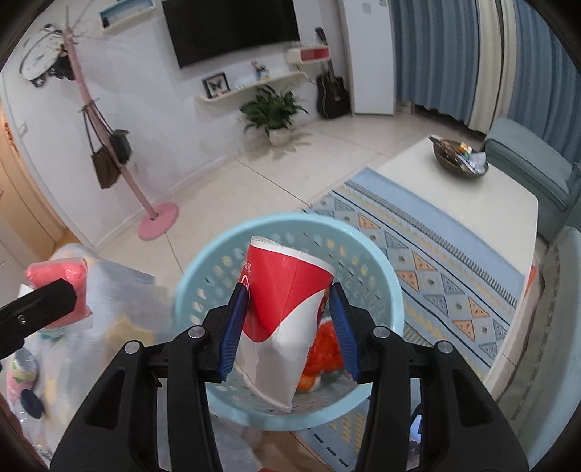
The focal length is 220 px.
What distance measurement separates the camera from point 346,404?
14.8 centimetres

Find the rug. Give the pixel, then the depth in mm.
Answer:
[436, 255], 500 mm

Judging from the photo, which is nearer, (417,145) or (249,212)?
(417,145)

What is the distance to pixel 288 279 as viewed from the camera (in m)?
0.102

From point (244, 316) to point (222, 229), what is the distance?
1240 mm

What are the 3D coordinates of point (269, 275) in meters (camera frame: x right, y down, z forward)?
(-0.010, 0.019, 0.106)

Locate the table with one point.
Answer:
(508, 202)

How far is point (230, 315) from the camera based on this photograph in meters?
0.088

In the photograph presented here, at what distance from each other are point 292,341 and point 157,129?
1703 millimetres

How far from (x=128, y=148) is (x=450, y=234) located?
164.2cm

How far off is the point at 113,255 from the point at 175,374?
1.823 m

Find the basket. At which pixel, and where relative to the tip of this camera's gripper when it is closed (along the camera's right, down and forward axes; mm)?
(377, 261), offset (98, -8, 111)

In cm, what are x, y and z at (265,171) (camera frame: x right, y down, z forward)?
(-18.0, -47.8, 159.6)

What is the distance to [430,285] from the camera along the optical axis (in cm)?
45.2

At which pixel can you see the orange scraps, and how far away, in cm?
(322,345), 33.0 cm

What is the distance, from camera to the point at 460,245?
0.497 m

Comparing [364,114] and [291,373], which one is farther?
[364,114]

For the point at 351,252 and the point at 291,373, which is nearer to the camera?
the point at 291,373

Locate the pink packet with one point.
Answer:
[72, 272]

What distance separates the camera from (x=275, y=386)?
3.69 inches

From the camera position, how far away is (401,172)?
73.1 cm

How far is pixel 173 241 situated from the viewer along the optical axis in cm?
128.0
